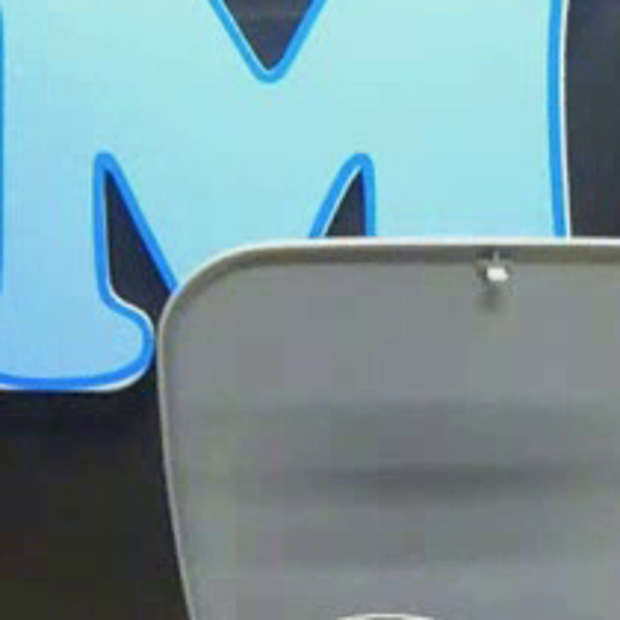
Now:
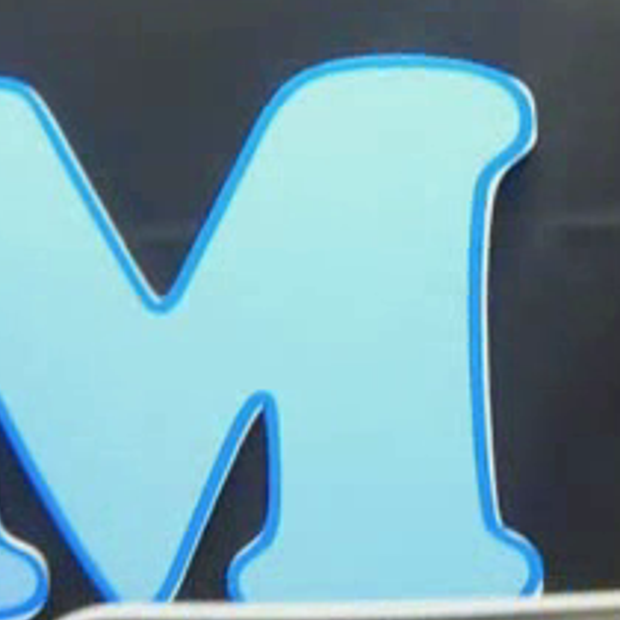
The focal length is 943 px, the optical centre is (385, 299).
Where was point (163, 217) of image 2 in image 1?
[273, 0]
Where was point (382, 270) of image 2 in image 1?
[470, 49]
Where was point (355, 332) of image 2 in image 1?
[446, 103]
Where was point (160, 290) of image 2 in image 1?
[269, 63]
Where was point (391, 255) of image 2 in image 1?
[478, 36]
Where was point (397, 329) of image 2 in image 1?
[483, 101]
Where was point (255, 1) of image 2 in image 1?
out of view
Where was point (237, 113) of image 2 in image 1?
out of view
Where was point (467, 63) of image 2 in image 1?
out of view
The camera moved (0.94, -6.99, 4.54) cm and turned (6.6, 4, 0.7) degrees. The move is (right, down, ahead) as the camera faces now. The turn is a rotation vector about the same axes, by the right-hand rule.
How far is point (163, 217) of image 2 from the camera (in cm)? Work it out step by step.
In image 1: (273, 0)
Lens distortion: too large to triangulate
Depth ≈ 40.0 cm
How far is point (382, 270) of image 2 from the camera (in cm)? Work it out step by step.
In image 1: (470, 49)
Lens distortion: too large to triangulate
Depth ≈ 40.0 cm
